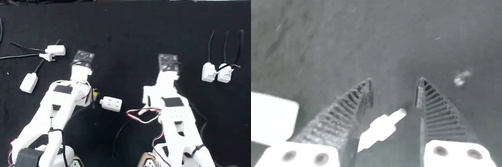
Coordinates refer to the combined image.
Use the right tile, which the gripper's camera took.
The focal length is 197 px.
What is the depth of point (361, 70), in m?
0.157
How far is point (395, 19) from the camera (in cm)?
15.5
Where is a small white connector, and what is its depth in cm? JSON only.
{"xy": [381, 127], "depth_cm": 15.4}
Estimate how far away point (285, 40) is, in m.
0.165
